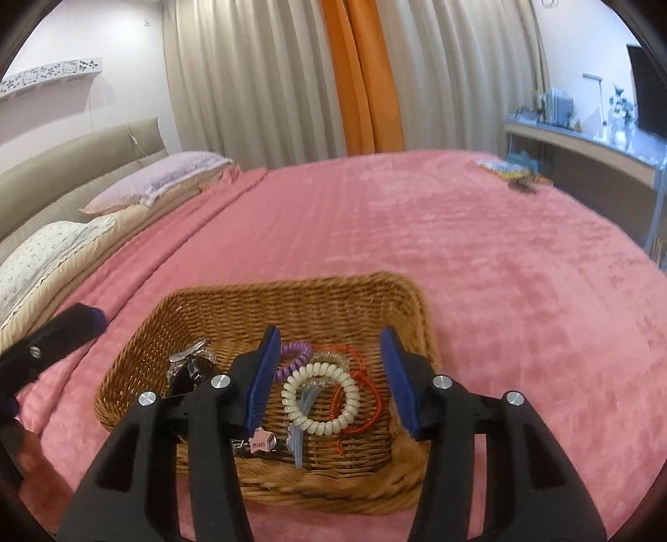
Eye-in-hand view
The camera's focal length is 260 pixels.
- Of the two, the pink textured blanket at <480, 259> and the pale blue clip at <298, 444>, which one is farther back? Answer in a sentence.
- Out of the pink textured blanket at <480, 259> and the pale blue clip at <298, 444>, the one further from the camera is the pink textured blanket.
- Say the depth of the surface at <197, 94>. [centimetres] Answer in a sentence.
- The depth of the surface at <197, 94> is 152.5 centimetres.
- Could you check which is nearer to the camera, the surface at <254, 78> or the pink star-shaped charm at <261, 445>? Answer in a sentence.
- Of the surface at <254, 78> and the pink star-shaped charm at <261, 445>, the camera is closer to the pink star-shaped charm at <261, 445>.
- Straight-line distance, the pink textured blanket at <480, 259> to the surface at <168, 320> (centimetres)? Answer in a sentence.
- Taking depth into account, the pink textured blanket at <480, 259> and the surface at <168, 320> are 41.4 centimetres apart.
